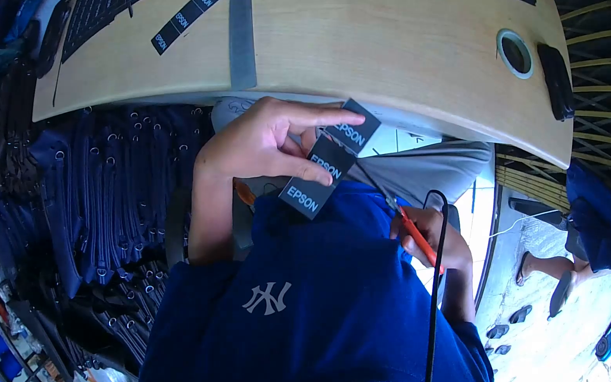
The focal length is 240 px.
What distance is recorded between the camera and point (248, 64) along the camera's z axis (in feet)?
0.74

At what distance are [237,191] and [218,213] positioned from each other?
0.968 feet

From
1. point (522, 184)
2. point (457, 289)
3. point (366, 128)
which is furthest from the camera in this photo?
point (522, 184)

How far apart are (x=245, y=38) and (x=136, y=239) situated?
1.913ft

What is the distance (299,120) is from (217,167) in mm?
84

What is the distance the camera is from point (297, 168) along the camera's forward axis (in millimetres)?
215

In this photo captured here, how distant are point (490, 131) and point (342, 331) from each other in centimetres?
26.1

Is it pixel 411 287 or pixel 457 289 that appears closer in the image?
pixel 411 287

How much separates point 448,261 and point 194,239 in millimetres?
320

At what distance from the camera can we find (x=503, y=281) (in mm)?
995

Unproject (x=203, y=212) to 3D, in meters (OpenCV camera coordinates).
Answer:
(-0.114, 0.023, 0.251)

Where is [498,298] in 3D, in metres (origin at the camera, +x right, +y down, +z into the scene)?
(1.224, 0.658, 1.028)

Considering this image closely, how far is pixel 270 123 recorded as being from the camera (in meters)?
0.19

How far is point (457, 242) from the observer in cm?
25.3

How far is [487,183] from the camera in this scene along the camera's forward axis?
89.9 centimetres

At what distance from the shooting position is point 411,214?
28.0 centimetres

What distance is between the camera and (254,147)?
20.1cm

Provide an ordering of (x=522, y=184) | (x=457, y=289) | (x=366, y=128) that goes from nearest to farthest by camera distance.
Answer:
(x=366, y=128), (x=457, y=289), (x=522, y=184)

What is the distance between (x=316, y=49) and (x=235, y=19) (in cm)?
10.6

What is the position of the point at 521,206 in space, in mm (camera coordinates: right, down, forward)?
(1184, 66, 906)

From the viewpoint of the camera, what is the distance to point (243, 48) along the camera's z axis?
22.1 centimetres

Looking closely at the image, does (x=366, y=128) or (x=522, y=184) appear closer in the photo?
(x=366, y=128)

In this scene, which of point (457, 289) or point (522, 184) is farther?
point (522, 184)
